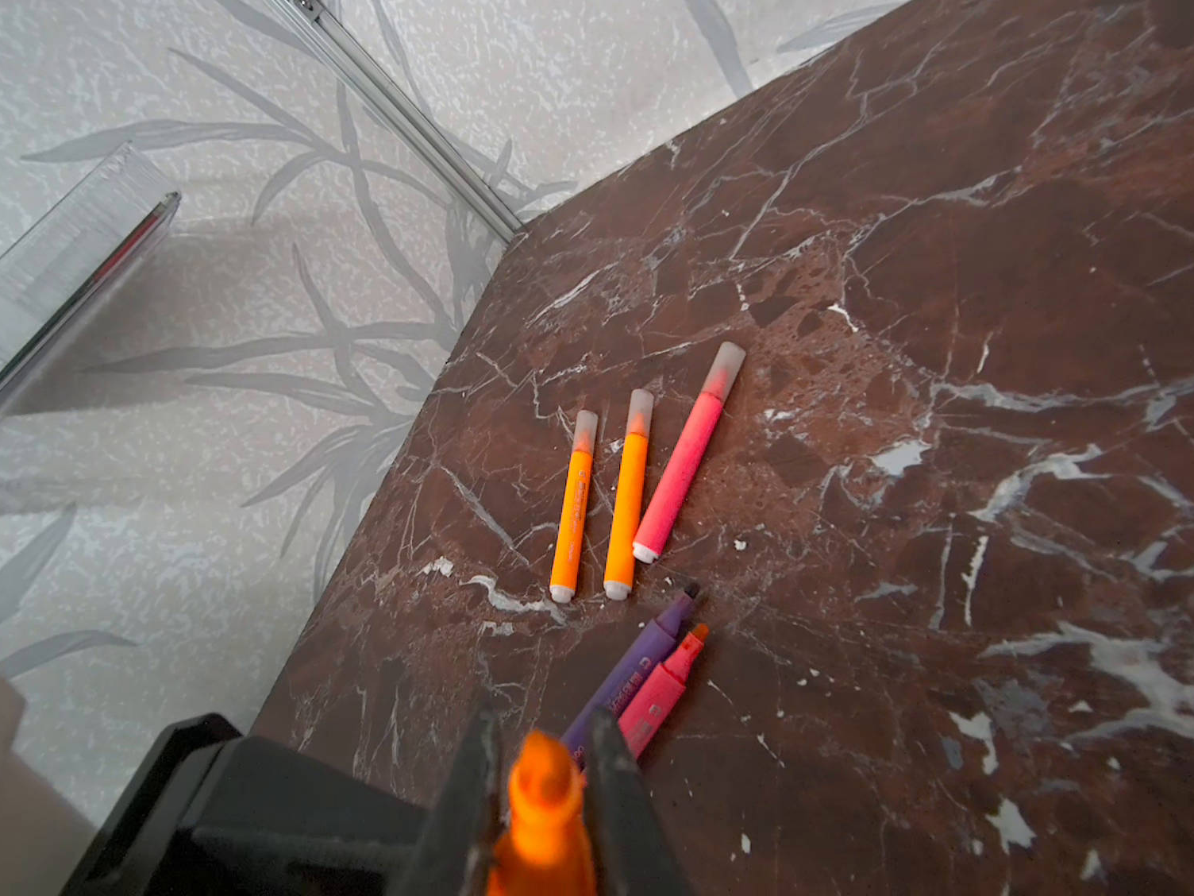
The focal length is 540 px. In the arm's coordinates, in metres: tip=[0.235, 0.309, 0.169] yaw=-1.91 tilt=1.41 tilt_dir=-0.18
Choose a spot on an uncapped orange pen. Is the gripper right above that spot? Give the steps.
Uncapped orange pen: at (541, 802)
Going straight down, the gripper lands at: (882, 892)
Error right in the picture ≈ 0.015 m, ignoring height (the point only appears left of the landing spot because of the viewpoint)
Error up in the picture ≈ -0.017 m, ignoring height (the point only appears above the landing spot because of the viewpoint)
Picture right, in the arm's axes = (cos(yaw), sin(yaw)) = (cos(-1.91), sin(-1.91)) = (-0.333, -0.943)
Picture up, in the arm's axes = (-sin(yaw), cos(yaw)) = (0.943, -0.333)
Move = error right × picture right + error up × picture up = 0.015 × (-0.333, -0.943) + (-0.017) × (0.943, -0.333) = (-0.021, -0.008) m
New position = tip + move = (0.235, 0.309) + (-0.021, -0.008) = (0.214, 0.301) m
Distance to move = √((-0.021)² + (-0.008)²) = 0.022 m
Lined up (within 0.02 m)? 0.022 ≥ 0.02, so no
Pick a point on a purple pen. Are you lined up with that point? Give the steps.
Purple pen: at (644, 659)
Going straight down, the gripper lands at: (882, 892)
Error right in the picture ≈ -0.062 m
Error up in the picture ≈ 0.089 m
Picture right, in the arm's axes = (cos(yaw), sin(yaw)) = (cos(-1.91), sin(-1.91)) = (-0.333, -0.943)
Picture up, in the arm's axes = (-sin(yaw), cos(yaw)) = (0.943, -0.333)
Move = error right × picture right + error up × picture up = -0.062 × (-0.333, -0.943) + 0.089 × (0.943, -0.333) = (0.105, 0.029) m
New position = tip + move = (0.235, 0.309) + (0.105, 0.029) = (0.340, 0.338) m
Distance to move = √(0.105² + 0.029²) = 0.109 m
Lined up (within 0.02 m)? 0.109 ≥ 0.02, so no
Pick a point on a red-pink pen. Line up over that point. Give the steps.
Red-pink pen: at (687, 453)
Going straight down, the gripper lands at: (882, 892)
Error right in the picture ≈ -0.010 m
Error up in the picture ≈ 0.184 m
Picture right, in the arm's axes = (cos(yaw), sin(yaw)) = (cos(-1.91), sin(-1.91)) = (-0.333, -0.943)
Picture up, in the arm's axes = (-sin(yaw), cos(yaw)) = (0.943, -0.333)
Move = error right × picture right + error up × picture up = -0.010 × (-0.333, -0.943) + 0.184 × (0.943, -0.333) = (0.177, -0.052) m
New position = tip + move = (0.235, 0.309) + (0.177, -0.052) = (0.412, 0.257) m
Distance to move = √(0.177² + (-0.052)²) = 0.184 m
Lined up before moving (within 0.02 m)? 0.184 ≥ 0.02, so no
